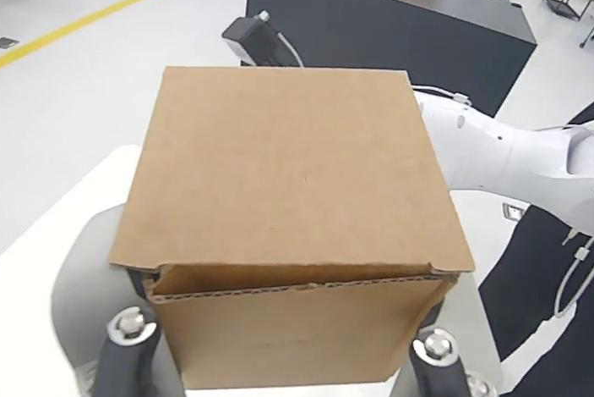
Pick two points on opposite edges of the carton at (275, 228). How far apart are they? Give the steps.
Actual size: about 8.1 cm
Edge pixels: (118, 228), (462, 230)
Size in the image = sqrt((462 - 118)^2 + (230 - 228)^2) = 344 px
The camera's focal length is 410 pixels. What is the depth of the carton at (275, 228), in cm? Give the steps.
Depth = focal length * actual size / size in the image = 410 * 8.1 / 344 = 9.7 cm
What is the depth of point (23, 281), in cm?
54.4
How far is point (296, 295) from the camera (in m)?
0.092
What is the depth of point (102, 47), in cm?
240.1
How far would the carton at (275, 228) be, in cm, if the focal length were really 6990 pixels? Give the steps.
Depth = focal length * actual size / size in the image = 6990 * 8.1 / 344 = 164.6 cm
